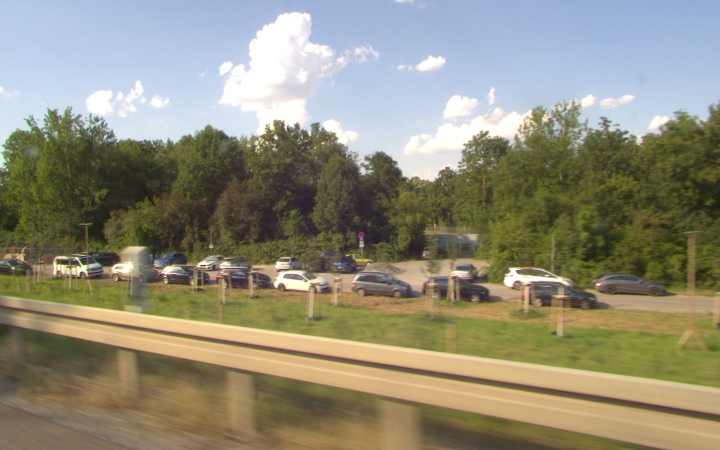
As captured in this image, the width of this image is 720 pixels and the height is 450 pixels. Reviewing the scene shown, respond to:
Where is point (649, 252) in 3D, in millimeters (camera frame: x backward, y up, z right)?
(-37725, -1931, 21624)

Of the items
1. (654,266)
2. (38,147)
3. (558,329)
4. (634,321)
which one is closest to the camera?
(558,329)

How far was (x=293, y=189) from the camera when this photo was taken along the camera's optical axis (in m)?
67.6

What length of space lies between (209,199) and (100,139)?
1838cm

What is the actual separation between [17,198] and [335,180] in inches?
2167

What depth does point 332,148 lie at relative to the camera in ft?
229

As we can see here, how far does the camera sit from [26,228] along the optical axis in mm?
69931

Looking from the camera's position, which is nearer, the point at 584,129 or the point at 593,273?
the point at 593,273

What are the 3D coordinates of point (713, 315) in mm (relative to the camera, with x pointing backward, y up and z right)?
(-29645, -5106, 20590)

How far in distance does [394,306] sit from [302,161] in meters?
45.9

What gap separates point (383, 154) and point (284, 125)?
1561 cm

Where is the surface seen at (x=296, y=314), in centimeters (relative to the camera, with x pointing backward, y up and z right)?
(-2471, -440, -328)

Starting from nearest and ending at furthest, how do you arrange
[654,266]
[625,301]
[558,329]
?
[558,329] < [625,301] < [654,266]

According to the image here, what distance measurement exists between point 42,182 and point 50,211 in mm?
4090

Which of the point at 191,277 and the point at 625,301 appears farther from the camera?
the point at 191,277

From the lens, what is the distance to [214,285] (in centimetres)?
4030

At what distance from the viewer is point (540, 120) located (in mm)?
57318

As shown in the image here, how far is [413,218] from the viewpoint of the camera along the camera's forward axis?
6114 cm

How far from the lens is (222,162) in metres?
67.9

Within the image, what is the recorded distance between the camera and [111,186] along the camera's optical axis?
7180 cm

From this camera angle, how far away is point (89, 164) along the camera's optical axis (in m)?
68.2

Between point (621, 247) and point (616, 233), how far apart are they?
2091 millimetres

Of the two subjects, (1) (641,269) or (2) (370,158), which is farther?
(2) (370,158)
